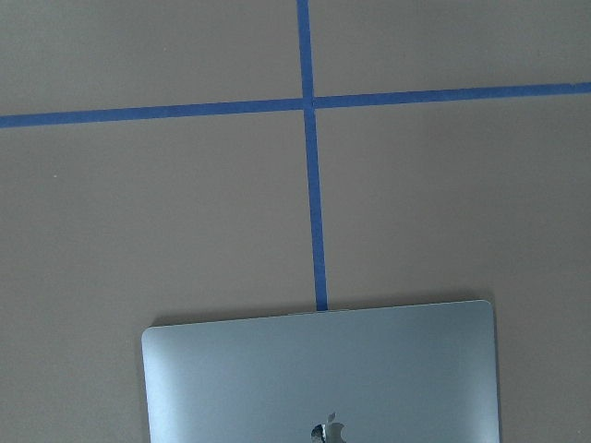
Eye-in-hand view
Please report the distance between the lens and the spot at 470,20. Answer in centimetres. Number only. 37.4
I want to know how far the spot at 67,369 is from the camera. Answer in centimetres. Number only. 37.5
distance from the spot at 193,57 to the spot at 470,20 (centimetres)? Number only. 24.3
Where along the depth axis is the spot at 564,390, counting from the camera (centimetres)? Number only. 39.0
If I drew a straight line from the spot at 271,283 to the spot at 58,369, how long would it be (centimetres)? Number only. 20.1
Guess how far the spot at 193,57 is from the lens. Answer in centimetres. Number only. 36.8
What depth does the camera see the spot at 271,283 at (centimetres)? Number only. 37.9
